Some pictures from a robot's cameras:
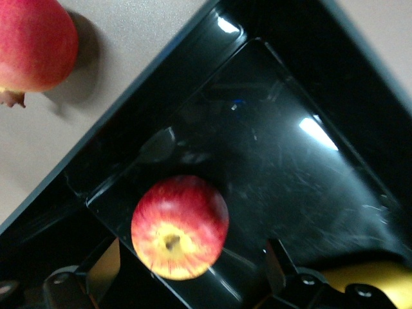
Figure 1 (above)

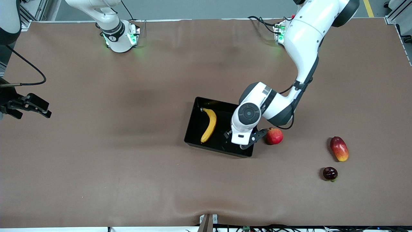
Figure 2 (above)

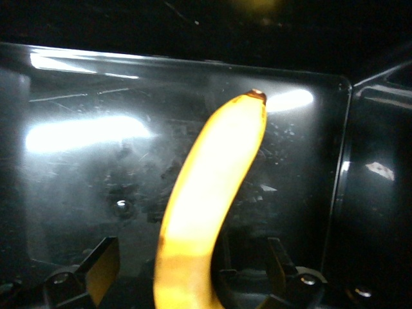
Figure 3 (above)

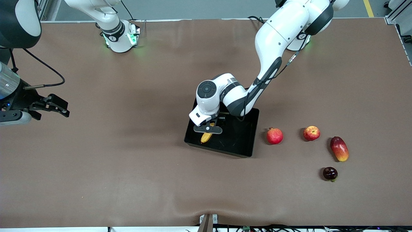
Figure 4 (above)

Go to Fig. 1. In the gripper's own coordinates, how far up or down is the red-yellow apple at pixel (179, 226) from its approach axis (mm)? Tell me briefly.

Offset is 18 mm up.

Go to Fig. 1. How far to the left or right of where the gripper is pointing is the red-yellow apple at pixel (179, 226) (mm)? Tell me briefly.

8 mm left, roughly.

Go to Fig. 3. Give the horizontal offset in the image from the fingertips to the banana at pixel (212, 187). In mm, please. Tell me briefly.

Looks like 13 mm right.

